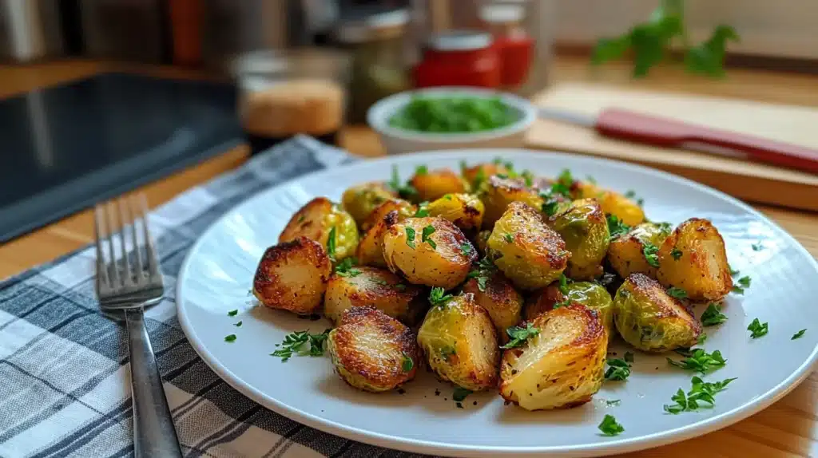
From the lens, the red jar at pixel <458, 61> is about 31.9 inches away.
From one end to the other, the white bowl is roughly 3.8 inches.
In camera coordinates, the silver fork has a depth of 21.4 inches.
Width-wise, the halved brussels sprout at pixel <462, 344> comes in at 1.1 inches.
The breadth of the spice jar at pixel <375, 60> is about 1.9 inches.
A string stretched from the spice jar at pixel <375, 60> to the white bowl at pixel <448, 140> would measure 6.3 inches.
